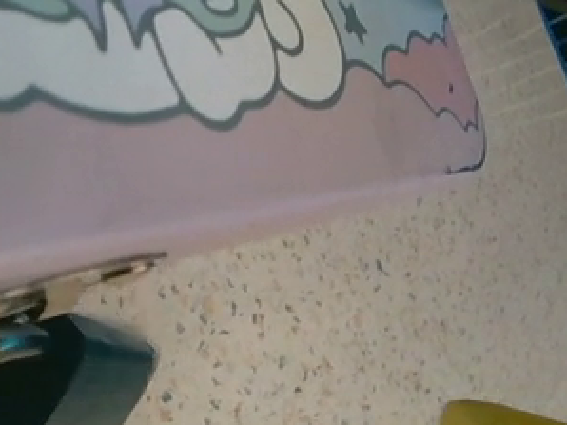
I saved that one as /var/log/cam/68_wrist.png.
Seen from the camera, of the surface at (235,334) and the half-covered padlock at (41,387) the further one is the surface at (235,334).
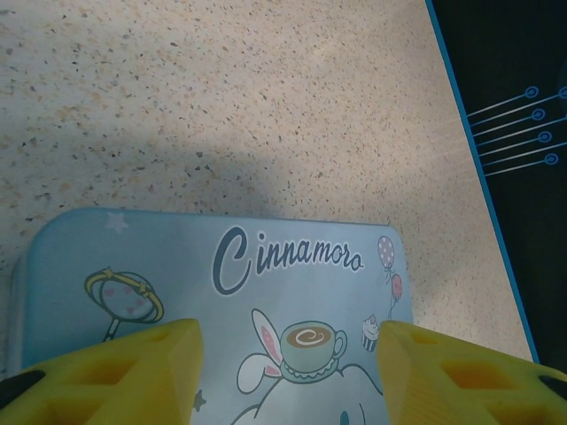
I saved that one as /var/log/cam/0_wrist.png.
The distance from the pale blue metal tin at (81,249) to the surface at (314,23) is 30.8 cm.
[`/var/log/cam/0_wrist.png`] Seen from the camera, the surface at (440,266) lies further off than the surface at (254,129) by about 15.6 cm.
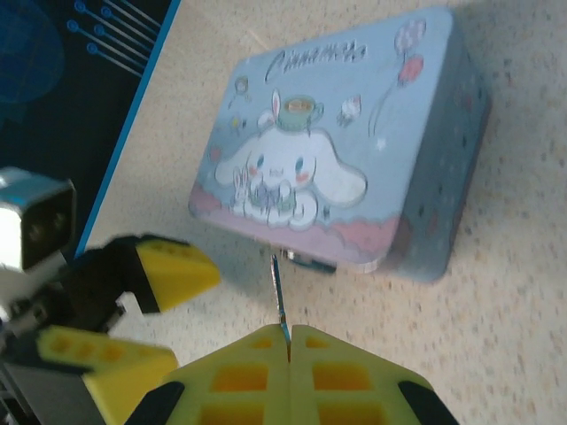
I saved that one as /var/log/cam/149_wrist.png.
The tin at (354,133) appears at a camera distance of 17.2 cm.
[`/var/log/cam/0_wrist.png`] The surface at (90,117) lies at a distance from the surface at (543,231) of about 66.8 cm.
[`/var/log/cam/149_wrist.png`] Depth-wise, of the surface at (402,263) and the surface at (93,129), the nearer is the surface at (402,263).
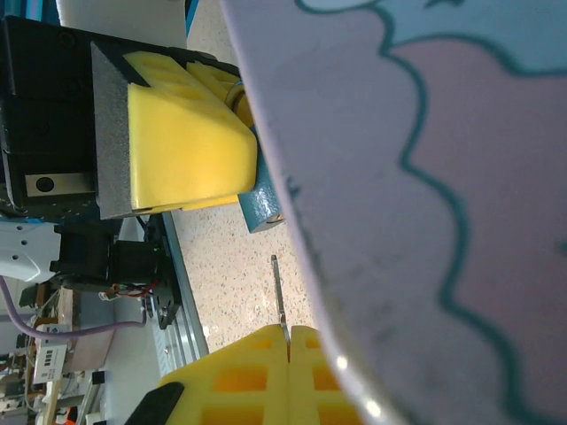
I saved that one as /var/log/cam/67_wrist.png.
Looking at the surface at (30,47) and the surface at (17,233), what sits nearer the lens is the surface at (30,47).
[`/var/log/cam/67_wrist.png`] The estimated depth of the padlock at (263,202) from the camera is 9.4 cm.
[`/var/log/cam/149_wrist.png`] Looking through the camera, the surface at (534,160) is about 18.3 cm away.
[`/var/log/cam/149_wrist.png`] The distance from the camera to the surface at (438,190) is 17.0 cm.
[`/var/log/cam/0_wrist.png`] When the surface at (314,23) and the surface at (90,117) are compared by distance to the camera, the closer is the surface at (90,117).
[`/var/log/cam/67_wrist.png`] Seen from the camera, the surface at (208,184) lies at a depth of 9.5 cm.
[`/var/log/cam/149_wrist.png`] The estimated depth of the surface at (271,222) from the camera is 19.8 cm.
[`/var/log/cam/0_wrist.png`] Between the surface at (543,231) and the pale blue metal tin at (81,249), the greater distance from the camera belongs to the surface at (543,231).
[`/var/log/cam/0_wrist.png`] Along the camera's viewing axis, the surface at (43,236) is 8.0 cm out.
